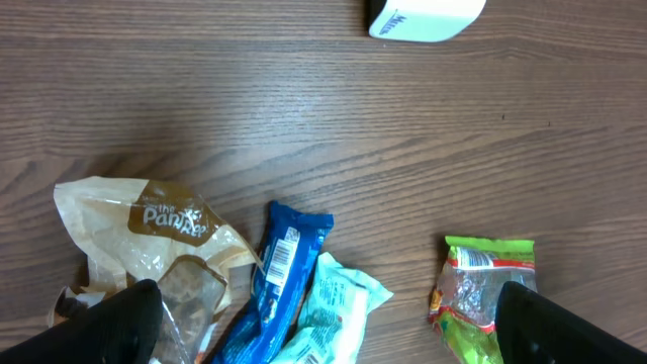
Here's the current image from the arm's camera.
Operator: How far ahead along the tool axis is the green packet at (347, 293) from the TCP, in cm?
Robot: 14.4
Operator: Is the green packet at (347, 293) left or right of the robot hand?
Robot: right
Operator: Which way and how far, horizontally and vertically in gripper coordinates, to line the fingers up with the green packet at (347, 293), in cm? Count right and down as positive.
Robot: 2.0, 14.1
